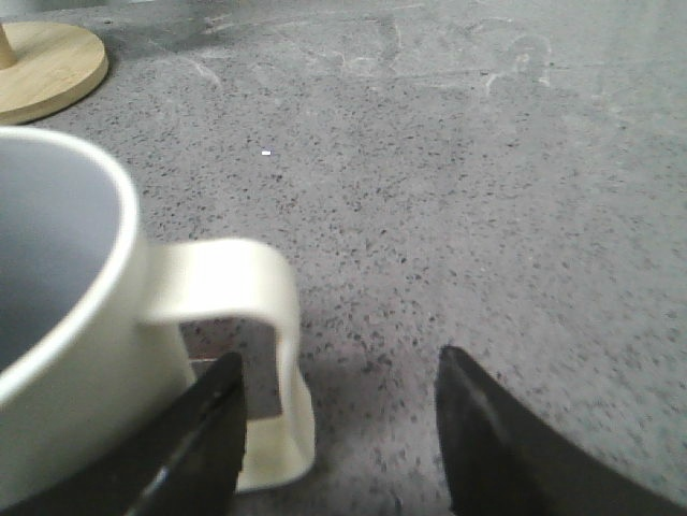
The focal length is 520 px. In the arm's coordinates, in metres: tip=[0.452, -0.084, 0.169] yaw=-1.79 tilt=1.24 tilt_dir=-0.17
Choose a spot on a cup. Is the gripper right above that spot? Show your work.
Cup: at (97, 298)
Going straight down, the gripper lands at: (376, 489)
Error right in the image ~ -0.032 m
Error up in the image ~ -0.012 m (as if seen from straight overhead; perspective puts the point's pixel above the landing spot)
Image right, in the arm's axes = (cos(yaw), sin(yaw)) = (cos(-1.79), sin(-1.79)) = (-0.217, -0.976)
Image up, in the arm's axes = (-sin(yaw), cos(yaw)) = (0.976, -0.217)
Move = error right * image right + error up * image up = -0.032 * (-0.217, -0.976) + (-0.012) * (0.976, -0.217) = (-0.005, 0.034) m
New position = tip + move = (0.452, -0.084) + (-0.005, 0.034) = (0.447, -0.050) m
Distance to move = sqrt((-0.005)**2 + 0.034**2) = 0.034 m
Lined up (within 0.02 m)? 0.034 >= 0.02, so no
